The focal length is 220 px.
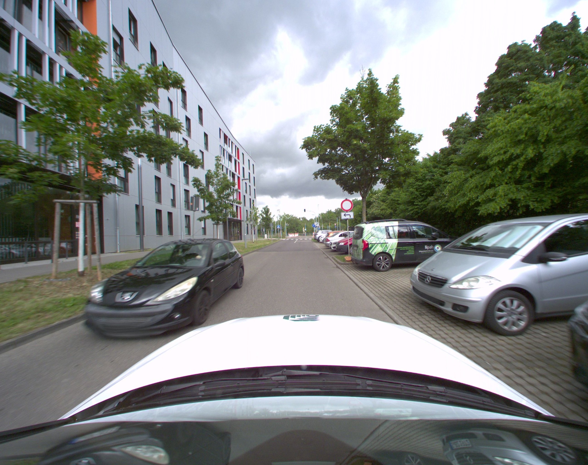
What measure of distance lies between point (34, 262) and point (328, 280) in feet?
38.4

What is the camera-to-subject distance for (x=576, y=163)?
8.61 metres

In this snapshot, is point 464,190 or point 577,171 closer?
point 577,171

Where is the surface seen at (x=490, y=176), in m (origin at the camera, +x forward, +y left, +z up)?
(10.41, -9.08, 2.54)

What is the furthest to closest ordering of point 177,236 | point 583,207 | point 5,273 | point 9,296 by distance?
1. point 177,236
2. point 583,207
3. point 5,273
4. point 9,296

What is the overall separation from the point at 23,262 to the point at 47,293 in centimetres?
688

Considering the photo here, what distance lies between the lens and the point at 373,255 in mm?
7932

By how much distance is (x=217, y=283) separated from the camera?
14.8 ft

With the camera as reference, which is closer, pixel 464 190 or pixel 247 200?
pixel 464 190

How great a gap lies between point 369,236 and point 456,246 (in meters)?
3.66

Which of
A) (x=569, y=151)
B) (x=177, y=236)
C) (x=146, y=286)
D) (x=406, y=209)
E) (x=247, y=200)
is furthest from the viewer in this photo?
(x=247, y=200)

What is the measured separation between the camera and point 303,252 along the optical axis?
56.5 ft

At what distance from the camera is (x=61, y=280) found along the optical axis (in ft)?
17.8

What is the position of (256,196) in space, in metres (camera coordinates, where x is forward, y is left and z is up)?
(52.76, 10.02, 8.27)

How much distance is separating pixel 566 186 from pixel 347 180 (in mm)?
9215

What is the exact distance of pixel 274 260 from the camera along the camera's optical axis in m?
12.0

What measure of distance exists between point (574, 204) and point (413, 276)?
478 inches

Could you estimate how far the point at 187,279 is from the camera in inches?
155

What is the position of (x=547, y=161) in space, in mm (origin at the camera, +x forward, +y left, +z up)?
(8935, -10129, 2793)

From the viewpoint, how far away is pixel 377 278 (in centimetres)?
691

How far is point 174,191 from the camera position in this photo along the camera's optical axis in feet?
73.0

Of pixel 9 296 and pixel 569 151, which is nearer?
pixel 9 296

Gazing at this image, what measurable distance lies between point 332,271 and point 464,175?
10.8 meters
